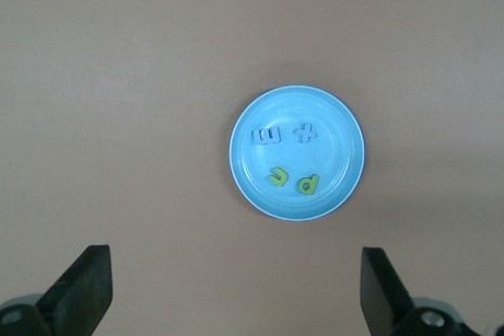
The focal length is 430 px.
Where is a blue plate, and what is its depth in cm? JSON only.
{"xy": [299, 153], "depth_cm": 64.6}
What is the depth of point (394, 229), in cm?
65.4
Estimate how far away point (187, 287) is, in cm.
64.7
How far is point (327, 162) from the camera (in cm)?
64.6
